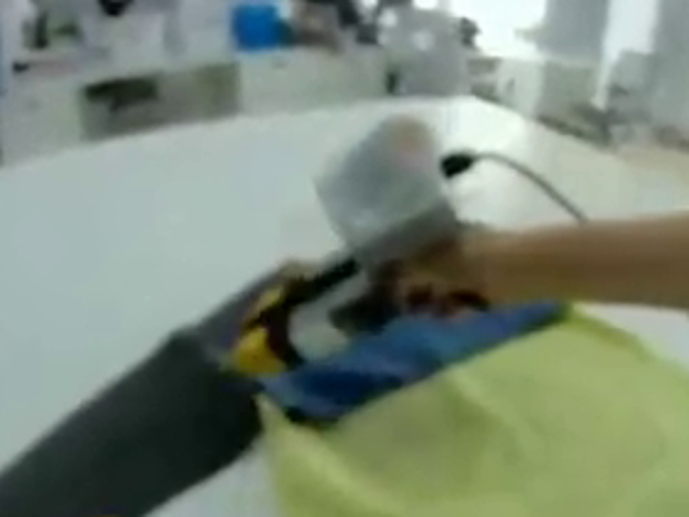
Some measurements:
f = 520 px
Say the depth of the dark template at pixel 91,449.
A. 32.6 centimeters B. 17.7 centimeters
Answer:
A
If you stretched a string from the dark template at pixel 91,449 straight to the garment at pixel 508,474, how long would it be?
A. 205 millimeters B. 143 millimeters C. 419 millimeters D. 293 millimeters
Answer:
D
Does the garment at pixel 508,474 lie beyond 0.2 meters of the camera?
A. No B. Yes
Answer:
B
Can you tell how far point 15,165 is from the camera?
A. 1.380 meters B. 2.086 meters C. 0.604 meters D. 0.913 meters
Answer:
D
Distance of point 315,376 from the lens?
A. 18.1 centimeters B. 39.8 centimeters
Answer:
B
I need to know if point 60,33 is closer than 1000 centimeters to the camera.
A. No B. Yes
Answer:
B
